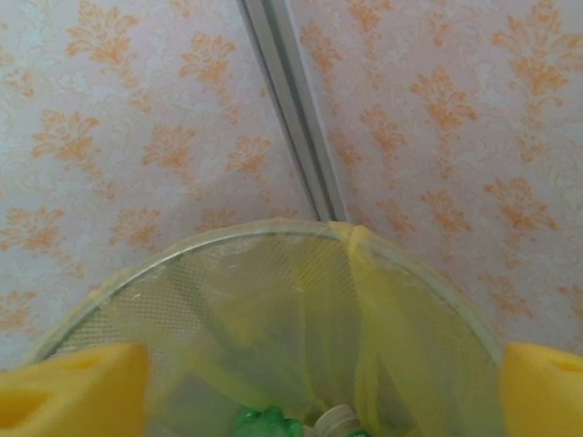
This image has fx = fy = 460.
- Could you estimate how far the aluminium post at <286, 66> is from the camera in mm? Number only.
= 449
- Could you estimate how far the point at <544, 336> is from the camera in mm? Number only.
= 388
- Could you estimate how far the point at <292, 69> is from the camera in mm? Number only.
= 452
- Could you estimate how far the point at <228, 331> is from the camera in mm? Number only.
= 338
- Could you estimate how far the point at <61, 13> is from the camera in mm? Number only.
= 353
